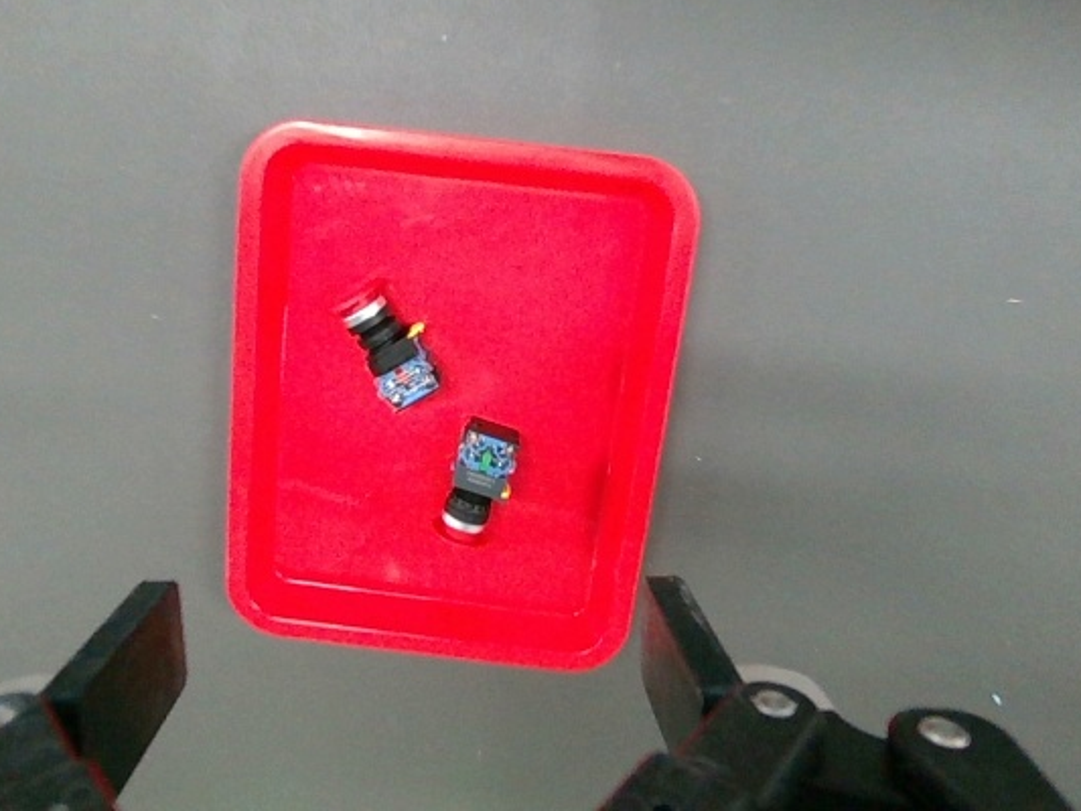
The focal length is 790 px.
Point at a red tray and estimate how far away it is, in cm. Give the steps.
Location: (542, 258)
Edge pixels: (419, 649), (476, 139)
Span in the image = √((476 - 419)² + (649 - 139)²) = 513 px
Actual span ≈ 33.3 cm
Depth = focal length · actual span / span in the image = 790 · 33.3 / 513 = 51.3 cm
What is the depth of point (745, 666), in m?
0.542
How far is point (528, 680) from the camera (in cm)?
55.2
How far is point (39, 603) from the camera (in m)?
0.556
